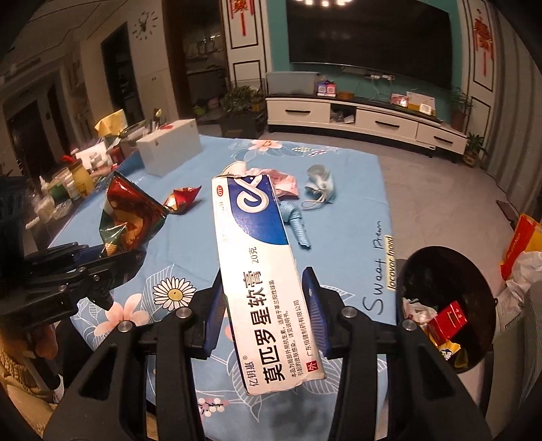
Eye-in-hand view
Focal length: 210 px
Turning the image 90 degrees counterclockwise, in which half would the wrapper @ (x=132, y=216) land, top or bottom?
Bottom
Gust hitting the round black plastic bin @ (x=437, y=276) on its centre-facing side: would it move left or right in the photo?
Right
If the robot was trying to centre the wrapper, did its aim overshoot to the left?
No
